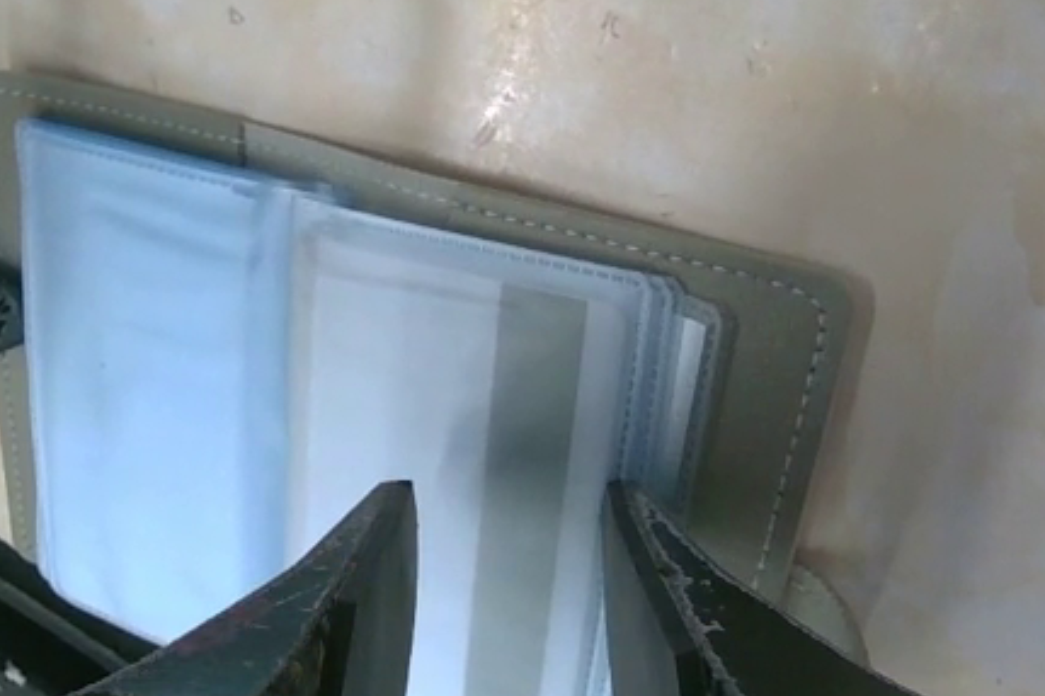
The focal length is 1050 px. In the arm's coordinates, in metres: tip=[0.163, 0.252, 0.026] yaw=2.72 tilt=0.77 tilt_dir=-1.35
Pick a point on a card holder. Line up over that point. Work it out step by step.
Card holder: at (309, 374)
Spot straight below the gripper: (538, 480)
Offset right in the image ≈ -0.042 m
Offset up in the image ≈ 0.010 m
Image right, in the arm's axes = (cos(yaw), sin(yaw)) = (cos(2.72), sin(2.72)) = (-0.912, 0.409)
Image up, in the arm's axes = (-sin(yaw), cos(yaw)) = (-0.409, -0.912)
Move = offset right * image right + offset up * image up = -0.042 * (-0.912, 0.409) + 0.010 * (-0.409, -0.912) = (0.034, -0.026) m
New position = tip + move = (0.163, 0.252) + (0.034, -0.026) = (0.197, 0.226) m
Distance to move = sqrt(0.034^2 + (-0.026)^2) = 0.043 m
Lined up before the move (within 0.02 m)? 0.043 >= 0.02, so no
